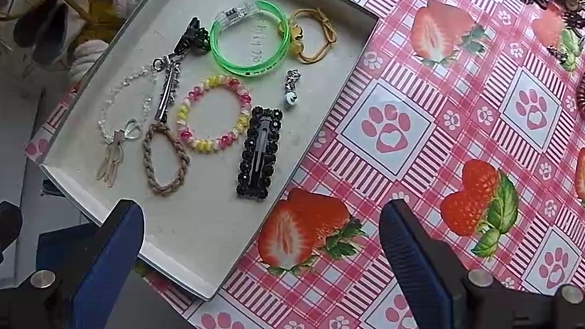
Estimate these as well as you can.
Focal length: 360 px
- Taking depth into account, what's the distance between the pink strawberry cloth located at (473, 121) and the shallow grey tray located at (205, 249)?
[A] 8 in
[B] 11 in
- [B] 11 in
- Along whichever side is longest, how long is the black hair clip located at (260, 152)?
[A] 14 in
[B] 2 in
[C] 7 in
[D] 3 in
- [D] 3 in
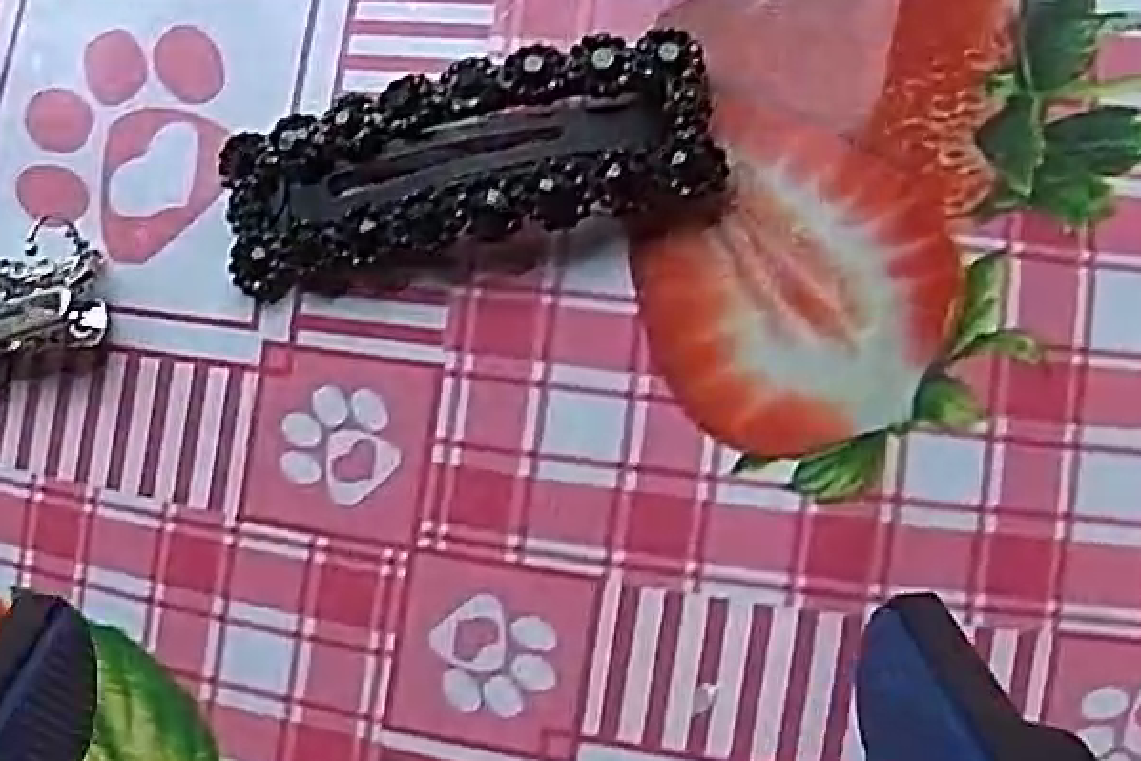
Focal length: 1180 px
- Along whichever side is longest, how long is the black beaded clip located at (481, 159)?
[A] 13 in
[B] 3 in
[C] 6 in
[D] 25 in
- [B] 3 in
